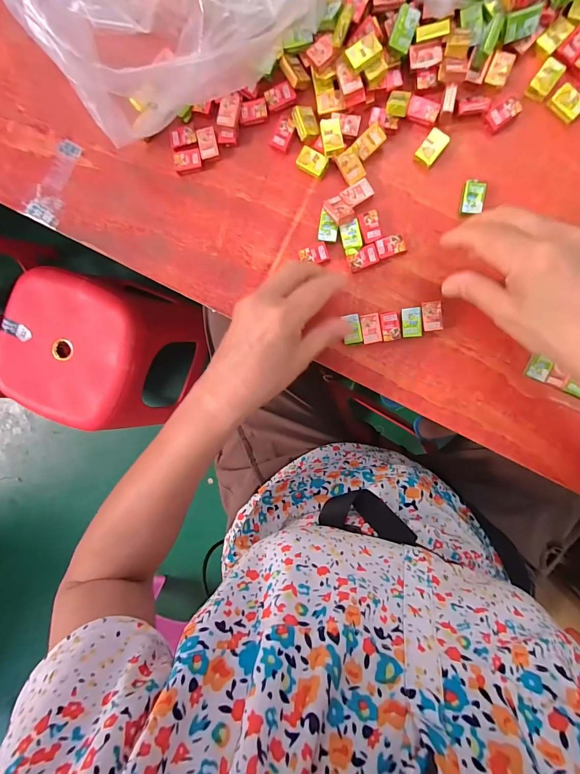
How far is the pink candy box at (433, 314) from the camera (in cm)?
30.8
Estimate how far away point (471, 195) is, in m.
0.29
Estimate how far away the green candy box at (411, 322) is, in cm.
31.1
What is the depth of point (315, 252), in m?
0.31
